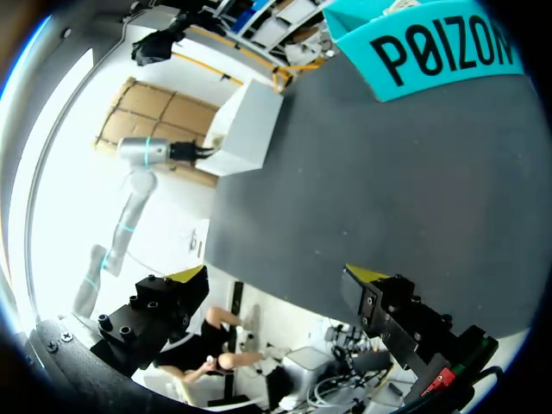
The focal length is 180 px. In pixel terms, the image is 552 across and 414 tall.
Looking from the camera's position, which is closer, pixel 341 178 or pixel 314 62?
pixel 341 178

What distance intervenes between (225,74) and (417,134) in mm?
1632

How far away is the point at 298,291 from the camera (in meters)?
0.317

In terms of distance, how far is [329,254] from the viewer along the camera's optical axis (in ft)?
0.953

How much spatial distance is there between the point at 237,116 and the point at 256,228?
0.336m

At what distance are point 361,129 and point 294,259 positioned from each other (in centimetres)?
28.3

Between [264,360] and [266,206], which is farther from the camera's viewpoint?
[264,360]

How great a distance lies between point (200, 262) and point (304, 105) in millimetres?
1226

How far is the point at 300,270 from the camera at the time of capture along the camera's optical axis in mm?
330

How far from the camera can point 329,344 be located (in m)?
0.788

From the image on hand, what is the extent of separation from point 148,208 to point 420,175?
172.7 cm

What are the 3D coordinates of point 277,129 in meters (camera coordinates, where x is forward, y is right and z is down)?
(0.551, 0.003, -0.240)

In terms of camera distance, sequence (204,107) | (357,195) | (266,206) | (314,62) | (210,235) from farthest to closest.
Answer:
(314,62) > (204,107) > (210,235) > (266,206) > (357,195)

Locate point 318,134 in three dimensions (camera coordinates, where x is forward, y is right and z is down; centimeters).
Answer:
(39.2, 9.7, -16.0)

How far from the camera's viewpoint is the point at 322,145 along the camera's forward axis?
375mm

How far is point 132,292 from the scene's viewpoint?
1.130 m

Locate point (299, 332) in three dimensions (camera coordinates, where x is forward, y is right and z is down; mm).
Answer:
(1061, 167, 906)

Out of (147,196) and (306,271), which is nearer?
(306,271)

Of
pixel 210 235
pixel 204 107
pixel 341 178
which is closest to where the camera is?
pixel 341 178

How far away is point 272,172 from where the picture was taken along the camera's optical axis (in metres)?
0.501

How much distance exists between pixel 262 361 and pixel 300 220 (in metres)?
1.615

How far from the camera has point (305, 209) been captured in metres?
0.364

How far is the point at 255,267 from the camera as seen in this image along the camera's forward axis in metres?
0.445
